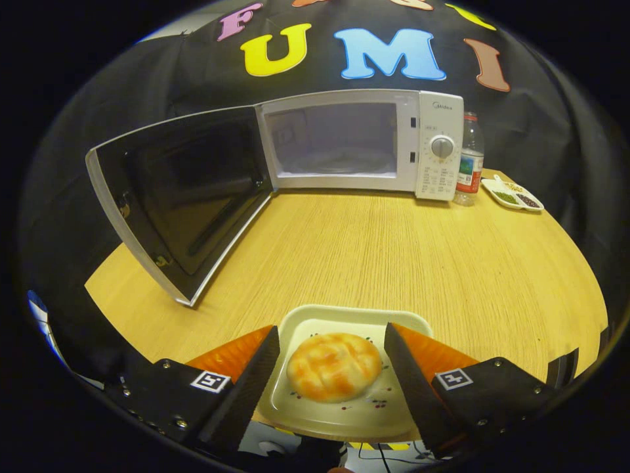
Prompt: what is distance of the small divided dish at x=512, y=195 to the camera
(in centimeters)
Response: ~34.7 cm

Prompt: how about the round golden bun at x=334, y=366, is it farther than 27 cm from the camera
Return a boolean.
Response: false

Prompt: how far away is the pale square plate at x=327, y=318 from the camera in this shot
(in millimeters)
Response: ~209 mm

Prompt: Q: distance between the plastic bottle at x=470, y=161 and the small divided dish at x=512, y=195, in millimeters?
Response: ~200 mm

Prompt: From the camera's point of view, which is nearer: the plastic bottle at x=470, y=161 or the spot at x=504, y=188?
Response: the plastic bottle at x=470, y=161

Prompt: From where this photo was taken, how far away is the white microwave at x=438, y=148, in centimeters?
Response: ~28.8 cm

